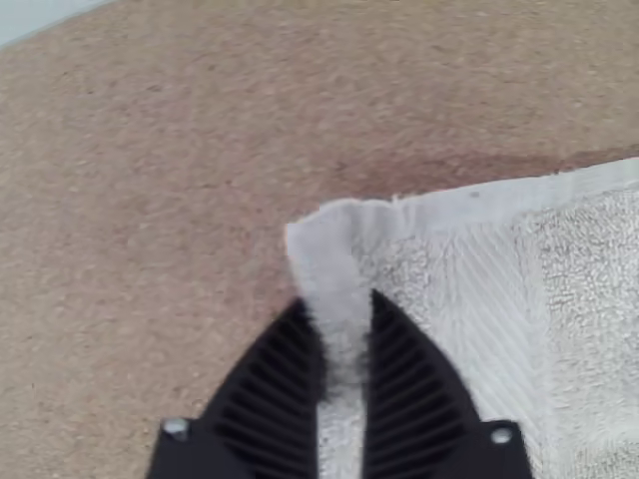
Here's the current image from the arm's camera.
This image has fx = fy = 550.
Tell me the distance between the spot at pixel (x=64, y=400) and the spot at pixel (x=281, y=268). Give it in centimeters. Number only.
7.0
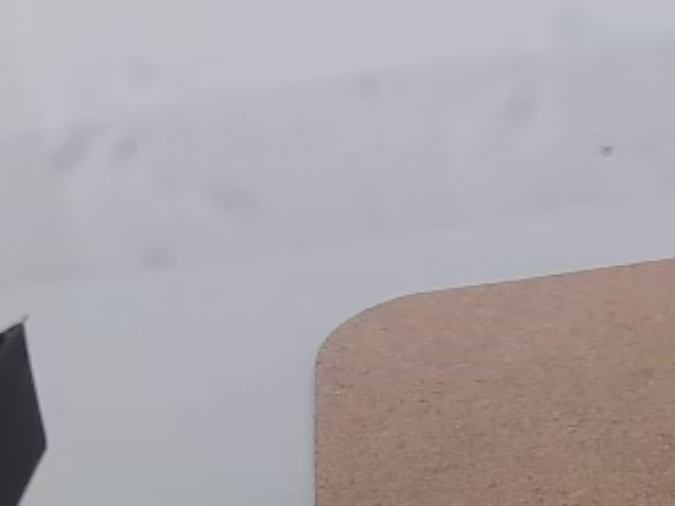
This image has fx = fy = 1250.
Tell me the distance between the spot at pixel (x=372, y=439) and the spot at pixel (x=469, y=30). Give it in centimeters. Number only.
39.6
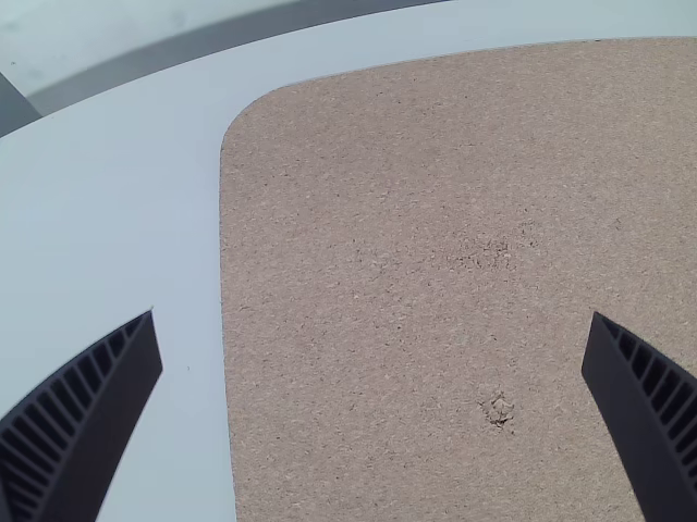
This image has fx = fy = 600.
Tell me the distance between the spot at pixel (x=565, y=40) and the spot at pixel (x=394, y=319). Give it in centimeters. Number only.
18.7
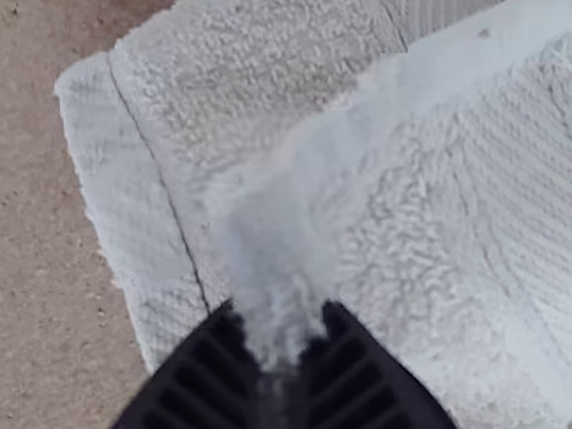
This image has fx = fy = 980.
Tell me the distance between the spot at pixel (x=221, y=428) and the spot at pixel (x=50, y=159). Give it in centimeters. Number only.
12.8
